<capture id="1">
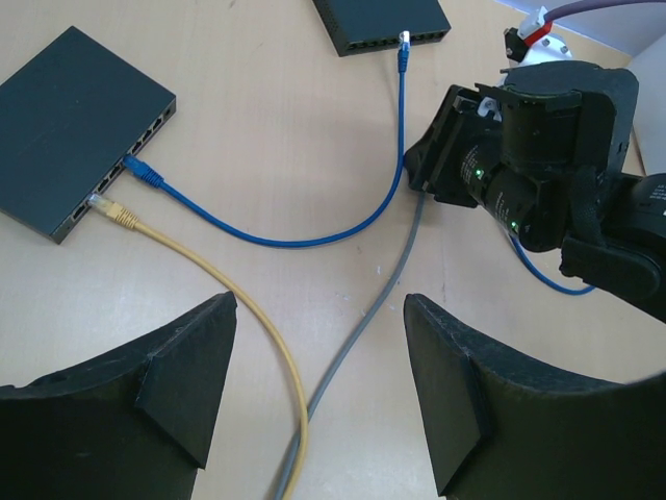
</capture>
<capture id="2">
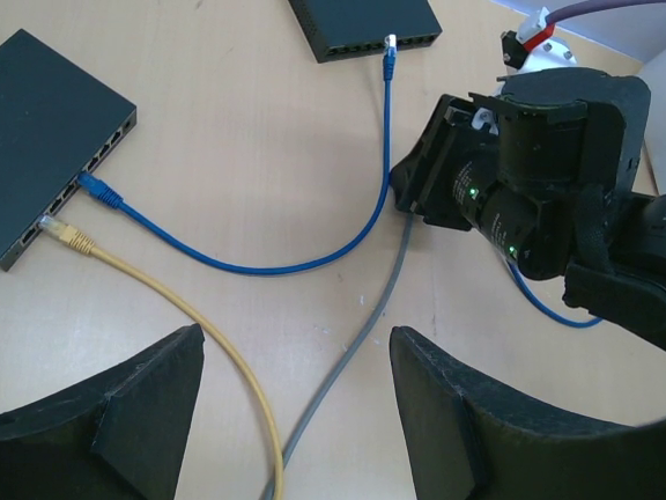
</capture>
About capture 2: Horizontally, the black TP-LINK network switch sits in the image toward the left.
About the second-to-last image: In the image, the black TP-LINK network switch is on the left.
